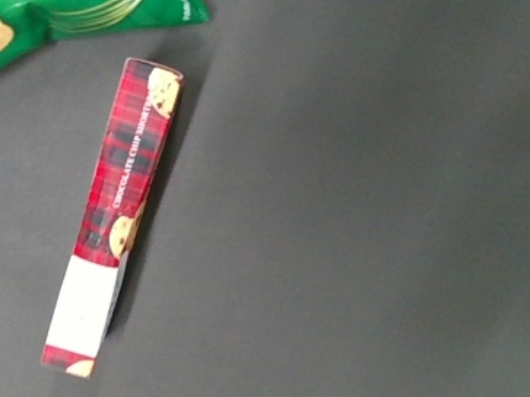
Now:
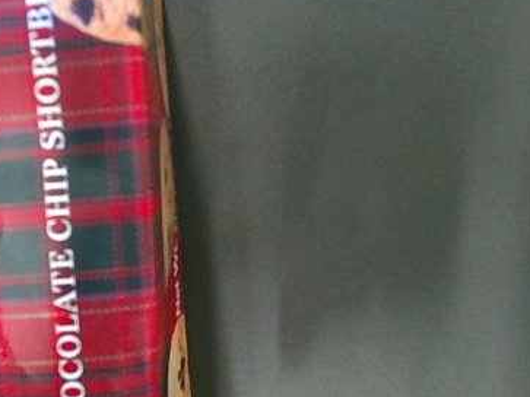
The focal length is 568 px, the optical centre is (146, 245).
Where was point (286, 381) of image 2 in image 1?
[174, 239]
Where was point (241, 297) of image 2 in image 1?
[169, 202]
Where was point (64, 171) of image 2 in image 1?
[140, 140]
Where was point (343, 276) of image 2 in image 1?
[208, 208]
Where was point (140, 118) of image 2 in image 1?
[162, 134]
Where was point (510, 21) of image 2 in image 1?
[295, 142]
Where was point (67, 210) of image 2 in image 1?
[136, 149]
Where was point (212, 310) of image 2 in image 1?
[157, 202]
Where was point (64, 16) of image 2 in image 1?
[154, 105]
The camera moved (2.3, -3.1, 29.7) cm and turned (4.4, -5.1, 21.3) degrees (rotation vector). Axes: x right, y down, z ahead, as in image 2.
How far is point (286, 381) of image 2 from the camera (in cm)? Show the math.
Same point in image 1: (174, 239)
Lens distortion: small
Without the rotation = (174, 239) rotated by (-4.4, 5.1, -21.3) degrees = (228, 263)
Disparity in y = 263 - 381 = -118 px
Pixels from centre = 263 - 245 = 18 px
Depth = (focal length × move down - pixels from centre × move ahead) / disparity = (568 × (-3.1) - 18 × 29.7) / (-118) = (-1760.8 - 534.6) / (-118) = -2295.4 / (-118) = 19.5 cm
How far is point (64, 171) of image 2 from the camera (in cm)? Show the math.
Same point in image 1: (140, 140)
Lens distortion: small
Without the rotation = (140, 140) rotated by (-4.4, 5.1, -21.3) degrees = (160, 184)
Disparity in x = 160 - 64 = 96 px
Pixels from centre = 160 - 146 = 14 px
Depth = (focal length × move right - pixels from centre × move ahead) / disparity = (568 × 2.3 - 14 × 29.7) / 96 = (1306.4 - 415.8) / 96 = 890.6 / 96 = 9.3 cm
